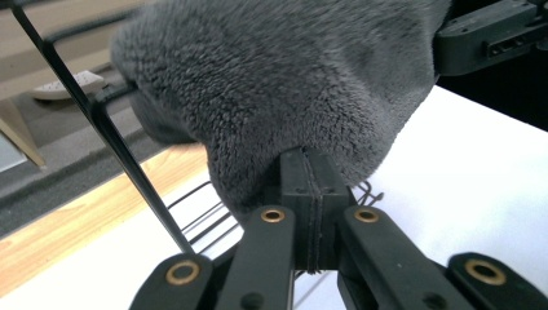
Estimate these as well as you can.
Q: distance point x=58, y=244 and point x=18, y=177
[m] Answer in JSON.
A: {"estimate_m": 1.155}
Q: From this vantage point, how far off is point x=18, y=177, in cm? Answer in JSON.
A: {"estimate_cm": 116.4}
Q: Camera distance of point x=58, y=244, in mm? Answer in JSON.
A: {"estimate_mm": 338}
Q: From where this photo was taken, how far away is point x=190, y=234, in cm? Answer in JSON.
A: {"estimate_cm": 32.7}
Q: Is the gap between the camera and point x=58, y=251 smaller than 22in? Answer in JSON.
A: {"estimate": true}
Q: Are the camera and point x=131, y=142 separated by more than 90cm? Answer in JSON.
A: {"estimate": true}
